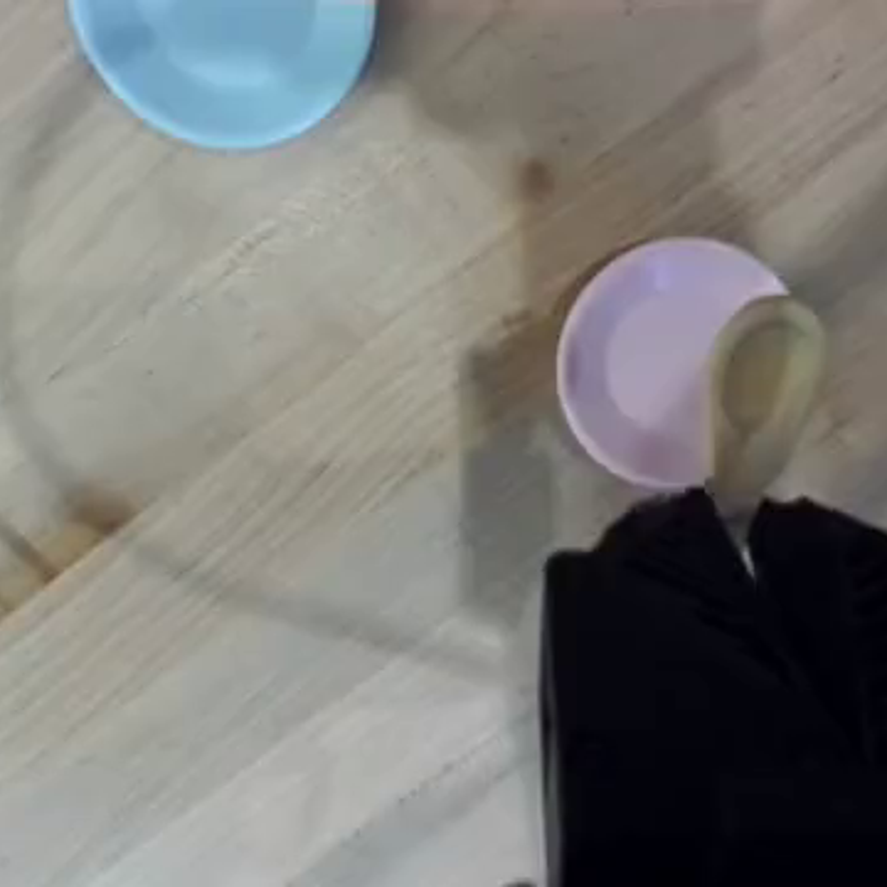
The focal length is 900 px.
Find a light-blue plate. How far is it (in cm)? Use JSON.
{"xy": [222, 57], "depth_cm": 25.0}
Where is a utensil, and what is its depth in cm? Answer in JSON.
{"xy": [765, 380], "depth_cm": 18.8}
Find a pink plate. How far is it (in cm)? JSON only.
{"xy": [659, 358], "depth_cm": 28.7}
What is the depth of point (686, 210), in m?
0.280
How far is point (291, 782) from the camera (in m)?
0.319
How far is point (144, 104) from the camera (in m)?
0.244
